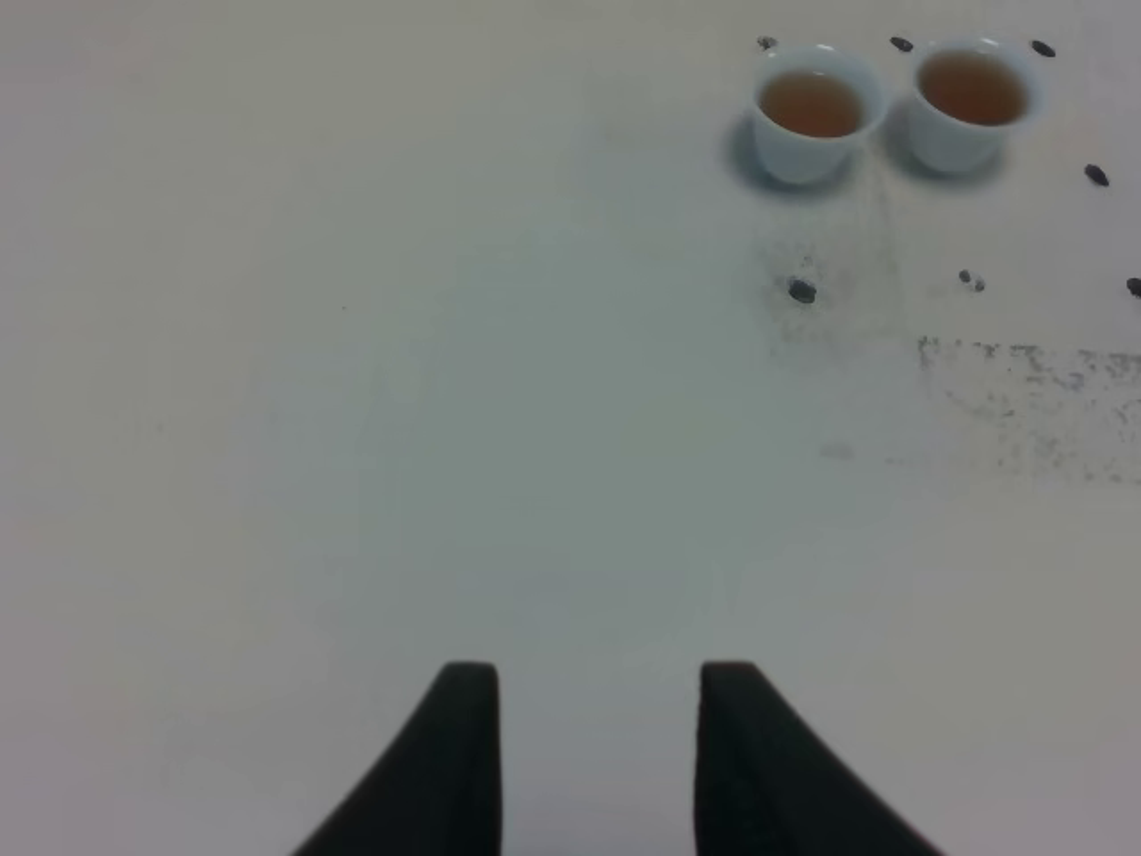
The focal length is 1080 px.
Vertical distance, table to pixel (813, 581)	0 inches
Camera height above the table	14 inches
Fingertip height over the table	9 inches
